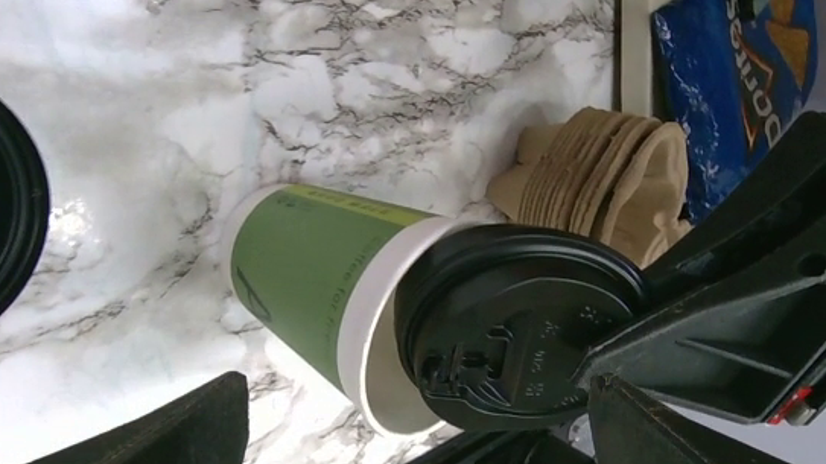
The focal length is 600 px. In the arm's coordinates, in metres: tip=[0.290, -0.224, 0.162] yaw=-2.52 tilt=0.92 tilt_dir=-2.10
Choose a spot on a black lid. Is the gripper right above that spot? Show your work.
Black lid: pixel (2, 209)
Where the gripper would land: (136, 233)
Gap right in the image ≈ -0.042 m
Gap up in the image ≈ 0.027 m
Image right, in the arm's axes = (cos(yaw), sin(yaw)) = (cos(-2.52), sin(-2.52)) = (-0.813, -0.582)
Image up, in the arm's axes = (-sin(yaw), cos(yaw)) = (0.582, -0.813)
Move = gap right * image right + gap up * image up = -0.042 * (-0.813, -0.582) + 0.027 * (0.582, -0.813) = (0.050, 0.002) m
Target = tip + move = (0.290, -0.224) + (0.050, 0.002) = (0.340, -0.222) m
Distance to move = sqrt(0.050^2 + 0.002^2) = 0.050 m
Lined up (within 0.02 m)? 0.050 >= 0.02, so no
